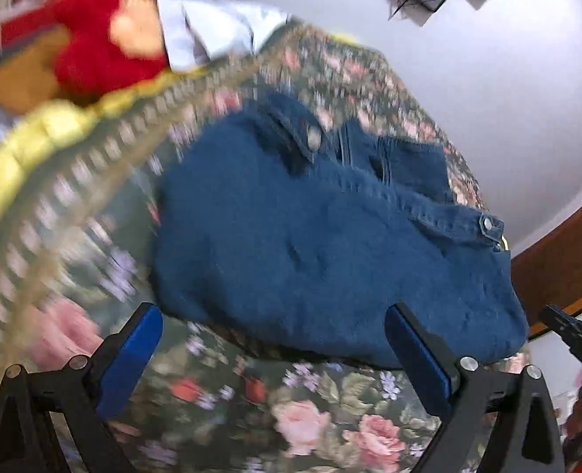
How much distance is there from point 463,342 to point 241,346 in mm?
253

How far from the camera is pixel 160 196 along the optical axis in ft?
0.57

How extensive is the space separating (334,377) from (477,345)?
198 millimetres

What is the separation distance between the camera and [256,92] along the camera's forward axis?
1.122 feet

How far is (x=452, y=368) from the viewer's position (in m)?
0.07

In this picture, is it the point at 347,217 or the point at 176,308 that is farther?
the point at 347,217

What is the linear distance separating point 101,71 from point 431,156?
462 millimetres

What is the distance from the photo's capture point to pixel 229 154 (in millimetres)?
190

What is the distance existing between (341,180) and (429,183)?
0.15m

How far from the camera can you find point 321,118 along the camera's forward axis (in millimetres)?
366

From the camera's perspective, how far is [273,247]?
192 mm

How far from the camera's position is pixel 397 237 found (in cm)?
28.5

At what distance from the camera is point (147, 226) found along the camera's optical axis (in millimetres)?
162

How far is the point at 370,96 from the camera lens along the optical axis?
540mm

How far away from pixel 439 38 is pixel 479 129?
59.8 centimetres

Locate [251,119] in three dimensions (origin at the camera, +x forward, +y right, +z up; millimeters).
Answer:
(218, -33, 102)

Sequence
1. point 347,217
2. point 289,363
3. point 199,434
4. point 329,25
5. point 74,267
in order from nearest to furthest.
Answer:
point 74,267, point 199,434, point 289,363, point 347,217, point 329,25

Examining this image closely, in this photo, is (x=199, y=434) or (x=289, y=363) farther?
(x=289, y=363)

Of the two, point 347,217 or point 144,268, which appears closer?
point 144,268

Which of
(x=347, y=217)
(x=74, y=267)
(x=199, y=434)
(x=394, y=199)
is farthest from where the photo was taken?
(x=394, y=199)

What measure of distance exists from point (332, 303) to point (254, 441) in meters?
0.12

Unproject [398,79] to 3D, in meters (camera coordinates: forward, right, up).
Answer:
(0.628, 0.311, 0.437)

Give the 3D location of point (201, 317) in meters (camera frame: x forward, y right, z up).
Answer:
(0.164, -0.058, -0.053)
